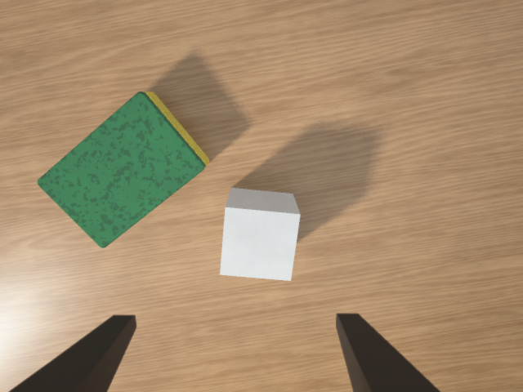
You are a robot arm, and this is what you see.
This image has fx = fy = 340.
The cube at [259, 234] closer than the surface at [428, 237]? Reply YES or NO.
YES

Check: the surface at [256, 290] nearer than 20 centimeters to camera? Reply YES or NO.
NO

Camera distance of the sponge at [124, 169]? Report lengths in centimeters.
Looks like 25.7 centimeters.

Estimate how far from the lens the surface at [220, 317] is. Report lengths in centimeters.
Maybe 33.0 centimeters.

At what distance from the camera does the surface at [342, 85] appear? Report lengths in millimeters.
Depth: 270 millimeters.

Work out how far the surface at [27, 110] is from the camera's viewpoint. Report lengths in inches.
About 10.7 inches.

